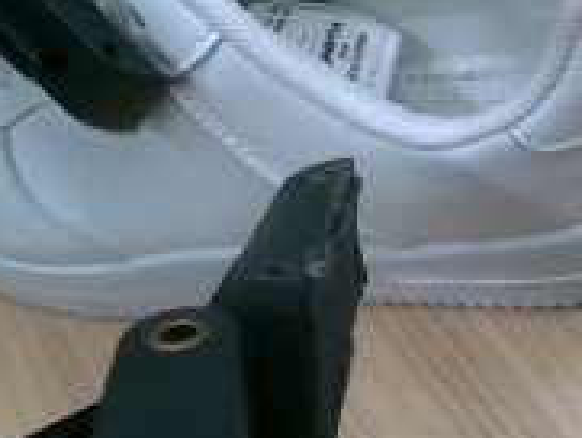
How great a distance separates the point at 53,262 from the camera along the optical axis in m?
0.21

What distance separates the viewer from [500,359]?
0.18 metres

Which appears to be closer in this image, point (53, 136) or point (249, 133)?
point (249, 133)

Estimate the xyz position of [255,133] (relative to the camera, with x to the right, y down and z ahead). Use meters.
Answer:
(-0.007, -0.018, 0.154)

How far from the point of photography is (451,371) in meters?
0.18

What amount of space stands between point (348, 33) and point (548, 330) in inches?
3.75

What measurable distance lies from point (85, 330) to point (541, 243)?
0.15m

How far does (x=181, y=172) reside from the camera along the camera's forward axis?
172 millimetres

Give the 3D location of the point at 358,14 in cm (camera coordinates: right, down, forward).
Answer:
(1.9, -5.7, 19.2)

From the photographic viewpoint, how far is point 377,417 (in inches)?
7.34

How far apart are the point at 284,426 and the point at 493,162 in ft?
0.28

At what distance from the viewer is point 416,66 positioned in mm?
203

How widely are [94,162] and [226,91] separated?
50mm

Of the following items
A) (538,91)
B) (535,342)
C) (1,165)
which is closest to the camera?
(538,91)

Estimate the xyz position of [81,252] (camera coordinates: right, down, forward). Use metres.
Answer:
(-0.054, 0.009, 0.205)

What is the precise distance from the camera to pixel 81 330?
23.9 centimetres

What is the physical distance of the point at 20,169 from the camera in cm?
20.0

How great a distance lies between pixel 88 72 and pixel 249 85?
3.0 centimetres

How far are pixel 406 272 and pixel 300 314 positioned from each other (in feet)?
0.37

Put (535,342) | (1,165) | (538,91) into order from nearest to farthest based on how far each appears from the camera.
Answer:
(538,91) → (535,342) → (1,165)

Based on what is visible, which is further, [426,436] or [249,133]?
[426,436]

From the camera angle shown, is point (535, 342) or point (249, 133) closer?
point (249, 133)

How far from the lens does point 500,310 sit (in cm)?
18.6
